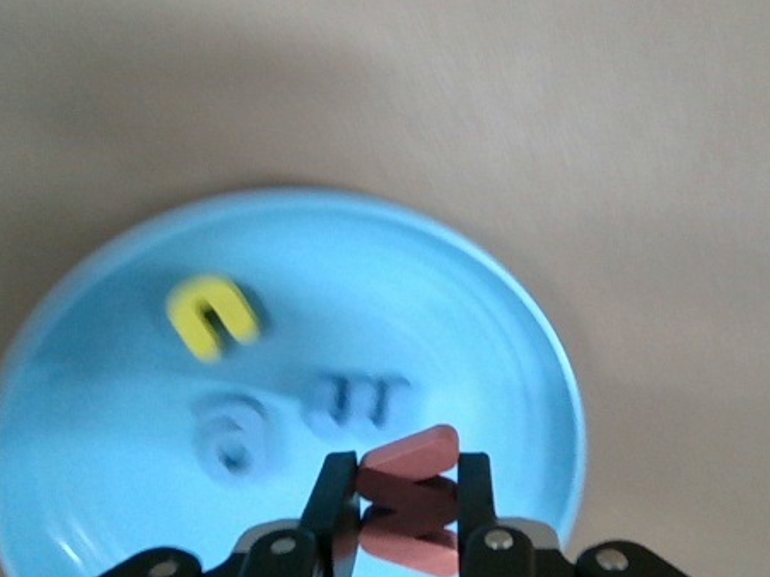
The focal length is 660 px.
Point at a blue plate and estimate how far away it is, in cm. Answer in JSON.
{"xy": [127, 446], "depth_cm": 22.6}
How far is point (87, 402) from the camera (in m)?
0.216
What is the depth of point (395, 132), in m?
0.227
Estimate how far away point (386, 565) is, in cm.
25.4
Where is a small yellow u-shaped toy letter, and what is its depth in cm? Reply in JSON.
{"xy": [205, 301], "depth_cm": 21.6}
